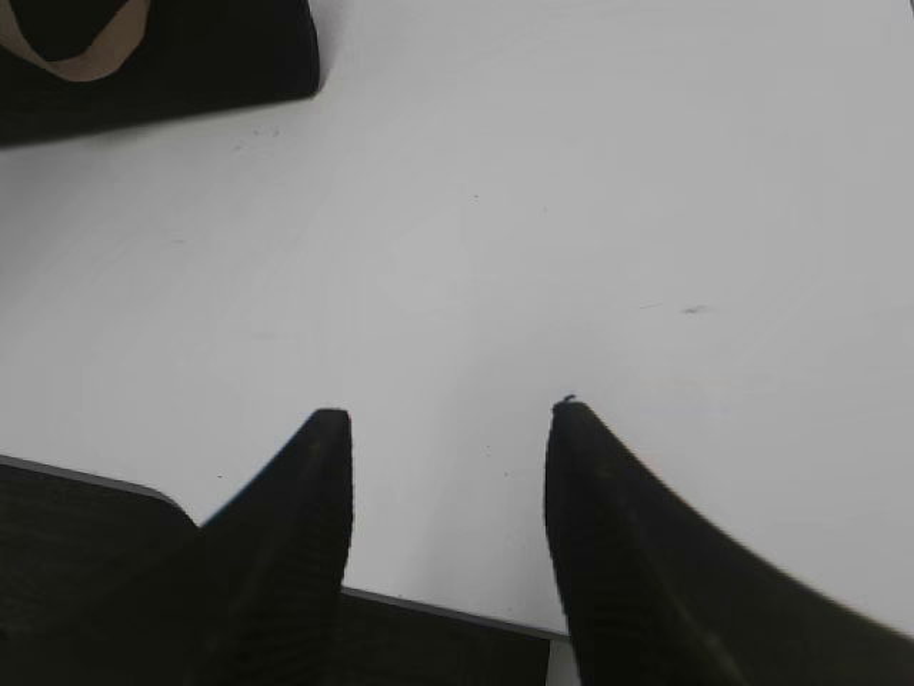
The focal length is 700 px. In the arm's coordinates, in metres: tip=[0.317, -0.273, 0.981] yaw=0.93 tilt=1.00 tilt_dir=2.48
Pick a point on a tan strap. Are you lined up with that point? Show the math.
Tan strap: at (94, 66)
Spot straight below the gripper: (426, 652)
Gap right in the image ≈ -0.193 m
Gap up in the image ≈ 0.297 m
Image right, in the arm's axes = (cos(yaw), sin(yaw)) = (cos(0.93), sin(0.93)) = (0.598, 0.802)
Image up, in the arm's axes = (-sin(yaw), cos(yaw)) = (-0.802, 0.598)
Move = gap right × image right + gap up × image up = -0.193 × (0.598, 0.802) + 0.297 × (-0.802, 0.598) = (-0.354, 0.023) m
New position = tip + move = (0.317, -0.273) + (-0.354, 0.023) = (-0.037, -0.250) m
Distance to move = √((-0.354)² + 0.023²) = 0.355 m
Lined up (within 0.02 m)? 0.355 ≥ 0.02, so no
